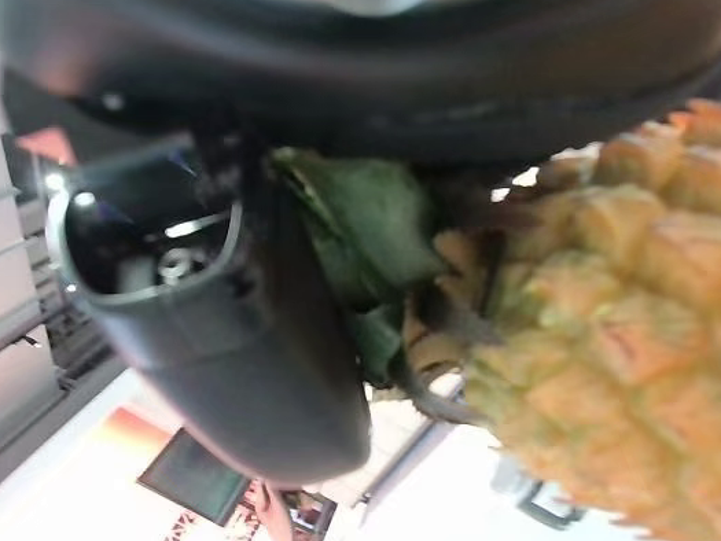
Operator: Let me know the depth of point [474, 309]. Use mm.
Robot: 77 millimetres.
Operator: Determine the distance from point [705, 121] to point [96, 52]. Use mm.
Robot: 96 millimetres.
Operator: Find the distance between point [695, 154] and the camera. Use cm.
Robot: 7.1 centimetres.
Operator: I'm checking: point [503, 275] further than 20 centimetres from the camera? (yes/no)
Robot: No.
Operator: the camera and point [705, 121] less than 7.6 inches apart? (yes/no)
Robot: Yes.
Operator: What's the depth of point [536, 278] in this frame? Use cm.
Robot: 6.9 centimetres.
